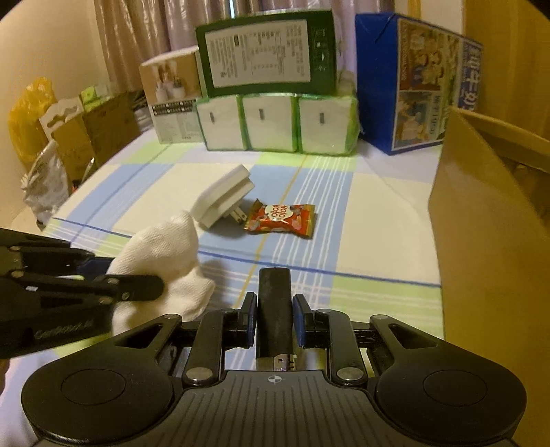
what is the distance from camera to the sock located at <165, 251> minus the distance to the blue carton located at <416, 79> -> Depth difference is -118 mm.
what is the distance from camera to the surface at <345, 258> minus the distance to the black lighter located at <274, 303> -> Depth difference is 96 mm.
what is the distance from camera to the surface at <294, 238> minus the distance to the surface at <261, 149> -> Depth difference is -140 mm.
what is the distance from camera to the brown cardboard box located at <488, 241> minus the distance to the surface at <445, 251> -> Depth difference is -81 mm.
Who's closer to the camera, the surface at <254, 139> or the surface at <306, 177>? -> The surface at <306, 177> is closer to the camera.
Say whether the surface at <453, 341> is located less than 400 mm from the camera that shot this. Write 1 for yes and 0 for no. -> 1
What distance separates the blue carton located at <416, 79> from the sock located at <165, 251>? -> About 398 mm.
